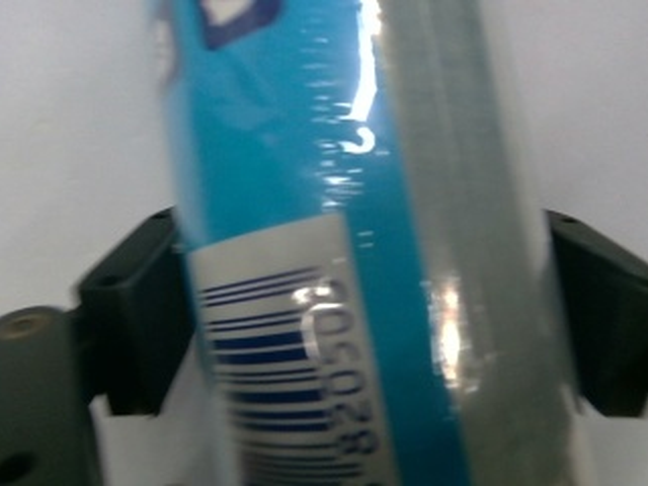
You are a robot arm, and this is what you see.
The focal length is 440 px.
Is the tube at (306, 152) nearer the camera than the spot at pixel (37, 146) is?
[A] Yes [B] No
A

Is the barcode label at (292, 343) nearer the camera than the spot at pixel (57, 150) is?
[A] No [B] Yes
B

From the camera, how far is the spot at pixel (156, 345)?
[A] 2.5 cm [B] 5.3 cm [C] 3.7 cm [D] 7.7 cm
D

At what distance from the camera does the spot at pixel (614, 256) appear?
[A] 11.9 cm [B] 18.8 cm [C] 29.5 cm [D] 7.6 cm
D

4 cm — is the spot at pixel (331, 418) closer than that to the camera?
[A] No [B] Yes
A

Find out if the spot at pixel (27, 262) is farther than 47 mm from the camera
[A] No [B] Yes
B

